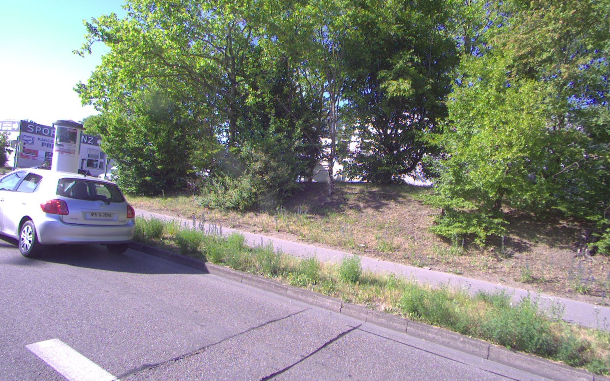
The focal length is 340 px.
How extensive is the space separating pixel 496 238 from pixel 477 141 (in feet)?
9.46

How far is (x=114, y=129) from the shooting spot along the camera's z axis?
17008 mm

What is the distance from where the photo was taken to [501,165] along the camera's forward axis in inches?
339

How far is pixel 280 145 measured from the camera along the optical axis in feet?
52.2

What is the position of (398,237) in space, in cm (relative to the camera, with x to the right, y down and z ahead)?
(291, 140, 1066)

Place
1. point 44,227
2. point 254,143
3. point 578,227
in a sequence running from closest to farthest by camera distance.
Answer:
1. point 44,227
2. point 578,227
3. point 254,143

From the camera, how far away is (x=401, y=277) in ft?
21.2

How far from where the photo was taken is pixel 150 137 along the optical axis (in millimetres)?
16031

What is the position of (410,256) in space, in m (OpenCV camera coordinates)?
(2.87, 1.73, 9.28)

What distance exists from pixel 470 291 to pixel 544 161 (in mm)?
5151

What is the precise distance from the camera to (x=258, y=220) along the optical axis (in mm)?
12801

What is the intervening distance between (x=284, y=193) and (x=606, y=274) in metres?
10.4

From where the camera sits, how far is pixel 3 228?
6474 millimetres

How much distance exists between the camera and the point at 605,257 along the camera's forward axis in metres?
8.41

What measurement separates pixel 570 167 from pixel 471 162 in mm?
2417

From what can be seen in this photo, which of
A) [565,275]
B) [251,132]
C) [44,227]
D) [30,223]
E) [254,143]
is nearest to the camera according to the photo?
[44,227]

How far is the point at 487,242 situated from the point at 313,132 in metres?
12.1

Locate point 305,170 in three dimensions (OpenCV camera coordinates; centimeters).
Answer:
(0, -87, 1621)

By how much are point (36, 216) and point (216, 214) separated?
8.15m

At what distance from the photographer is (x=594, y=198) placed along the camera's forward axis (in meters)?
8.67

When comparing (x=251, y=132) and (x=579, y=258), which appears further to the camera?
(x=251, y=132)

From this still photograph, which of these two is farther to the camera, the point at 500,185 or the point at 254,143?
the point at 254,143

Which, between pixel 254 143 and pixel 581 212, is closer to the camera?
pixel 581 212
